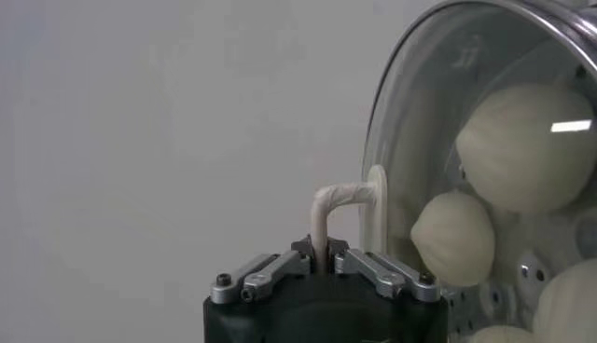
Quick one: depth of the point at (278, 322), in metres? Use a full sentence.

Seen from the camera, the point at (278, 322) lies at a depth of 0.13 m.

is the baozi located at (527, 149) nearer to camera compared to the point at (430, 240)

Yes

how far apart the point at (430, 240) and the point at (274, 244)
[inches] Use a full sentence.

The estimated distance from the point at (274, 244) to the point at (430, 240) is 12 in.

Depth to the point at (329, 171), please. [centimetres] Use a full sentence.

Along the camera's viewing axis, the point at (329, 171) is 49 cm out.

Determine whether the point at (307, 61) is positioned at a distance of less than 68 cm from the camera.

Yes

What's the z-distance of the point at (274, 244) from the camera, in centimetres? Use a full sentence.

In camera coordinates, the point at (274, 244) has a depth of 50 cm.

